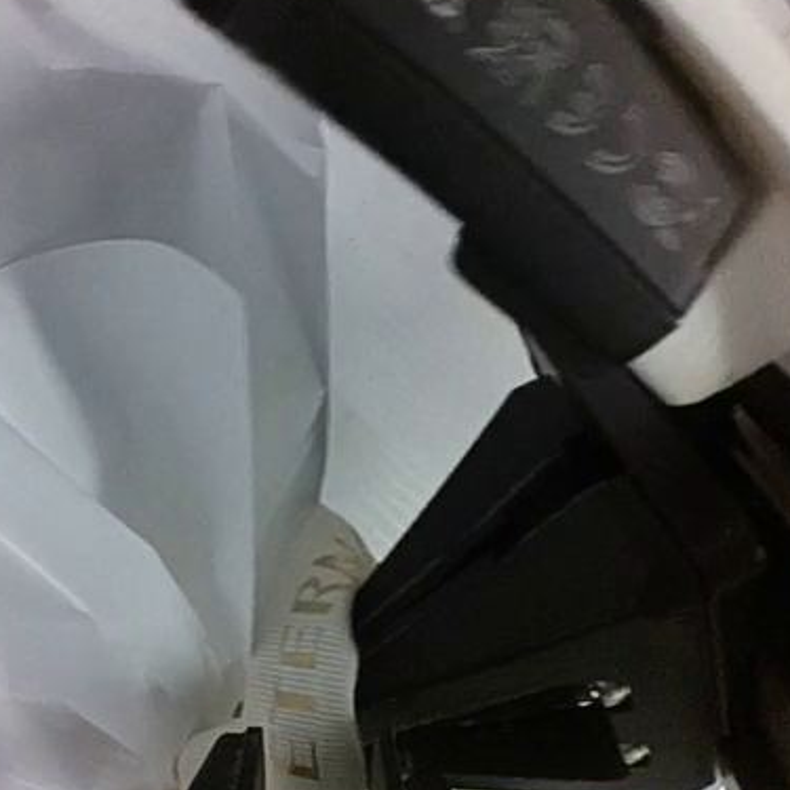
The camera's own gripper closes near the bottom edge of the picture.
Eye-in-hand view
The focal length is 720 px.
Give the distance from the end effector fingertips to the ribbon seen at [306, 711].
approx 1.2 centimeters

